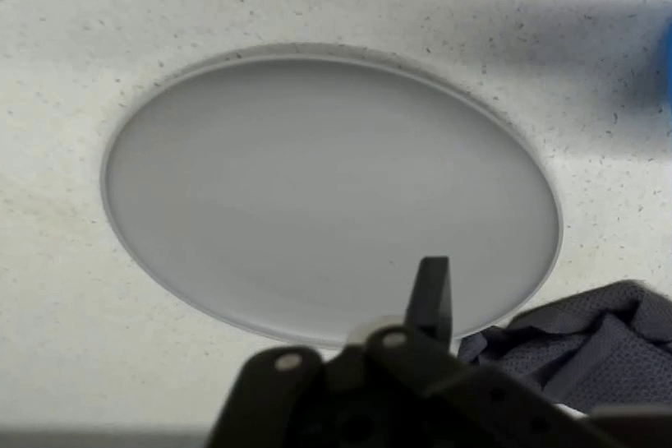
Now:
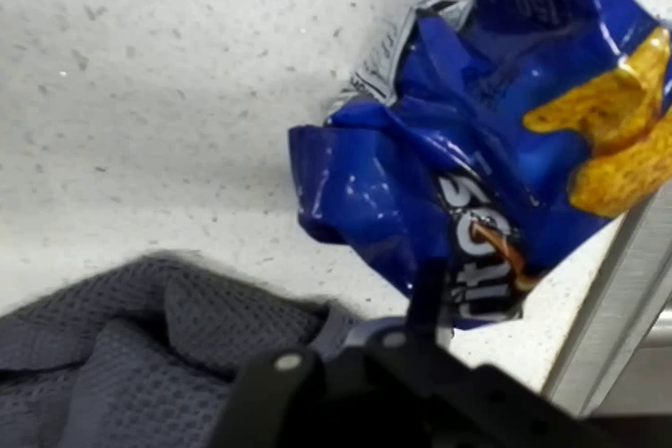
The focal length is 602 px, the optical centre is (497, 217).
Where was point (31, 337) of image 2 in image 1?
[566, 319]
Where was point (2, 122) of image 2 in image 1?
[592, 231]
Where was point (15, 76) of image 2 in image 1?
[608, 215]
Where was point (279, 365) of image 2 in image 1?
on the gripper
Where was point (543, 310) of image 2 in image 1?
out of view
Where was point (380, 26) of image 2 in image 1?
out of view
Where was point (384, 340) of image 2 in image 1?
on the gripper
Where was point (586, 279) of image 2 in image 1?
out of view
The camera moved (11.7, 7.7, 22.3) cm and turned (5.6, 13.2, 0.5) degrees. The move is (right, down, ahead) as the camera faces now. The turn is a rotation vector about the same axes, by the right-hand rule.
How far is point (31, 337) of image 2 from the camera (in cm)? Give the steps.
Same point in image 1: (566, 319)
Lens distortion: small
Corrected for the turn = (566, 319) rotated by (-5.6, -13.2, -0.5) degrees = (428, 381)
Disparity in x = 428 - 31 = 397 px
Pixels from centre = 428 - 497 = -69 px
Depth = (focal length * move right - pixels from centre * move ahead) / disparity = (602 * 11.7 - (-69) * 22.3) / 397 = (7043.4 - (-1538.7)) / 397 = 8582.1 / 397 = 21.6 cm
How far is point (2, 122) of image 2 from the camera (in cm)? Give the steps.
Same point in image 1: (592, 231)
Lens distortion: small
Corrected for the turn = (592, 231) rotated by (-5.6, -13.2, -0.5) degrees = (453, 290)
Disparity in x = 453 - 2 = 451 px
Pixels from centre = 453 - 497 = -44 px
Depth = (focal length * move right - pixels from centre * move ahead) / disparity = (602 * 11.7 - (-44) * 22.3) / 451 = (7043.4 - (-981.2)) / 451 = 8024.6 / 451 = 17.8 cm
